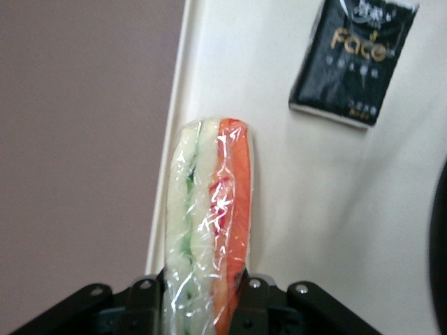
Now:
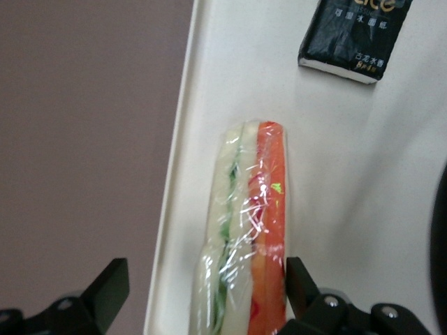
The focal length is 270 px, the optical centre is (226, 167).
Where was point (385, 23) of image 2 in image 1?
[376, 72]
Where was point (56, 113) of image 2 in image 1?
[34, 154]
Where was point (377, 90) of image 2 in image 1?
[371, 134]
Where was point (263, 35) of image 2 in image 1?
[252, 77]
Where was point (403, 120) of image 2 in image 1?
[396, 163]
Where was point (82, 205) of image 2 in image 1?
[61, 251]
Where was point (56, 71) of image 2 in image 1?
[34, 111]
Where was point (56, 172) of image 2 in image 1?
[33, 217]
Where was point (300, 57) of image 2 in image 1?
[291, 102]
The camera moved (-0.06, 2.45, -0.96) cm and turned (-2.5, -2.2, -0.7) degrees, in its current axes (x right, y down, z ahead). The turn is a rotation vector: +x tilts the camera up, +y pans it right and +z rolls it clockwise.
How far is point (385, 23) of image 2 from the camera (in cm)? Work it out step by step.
Match in image 1: (376, 72)
Lens distortion: small
Corrected for the turn = (376, 72) rotated by (2.5, 2.2, 0.7) degrees = (394, 58)
Shift in y = 58 - 23 = 35 px
Pixels from centre = 58 - 167 = -109 px
Depth = (focal length * move down - pixels from centre * move ahead) / shift = (270 * 2.45 - (-109) * (-0.96)) / 35 = (661.5 - 104.64) / 35 = 556.86 / 35 = 15.9 cm
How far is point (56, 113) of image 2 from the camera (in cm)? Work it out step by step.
Match in image 1: (34, 154)
Lens distortion: small
Corrected for the turn = (34, 154) rotated by (2.5, 2.2, 0.7) degrees = (49, 140)
Shift in y = 140 - 113 = 27 px
Pixels from centre = 140 - 167 = -27 px
Depth = (focal length * move down - pixels from centre * move ahead) / shift = (270 * 2.45 - (-27) * (-0.96)) / 27 = (661.5 - 25.92) / 27 = 635.58 / 27 = 23.5 cm
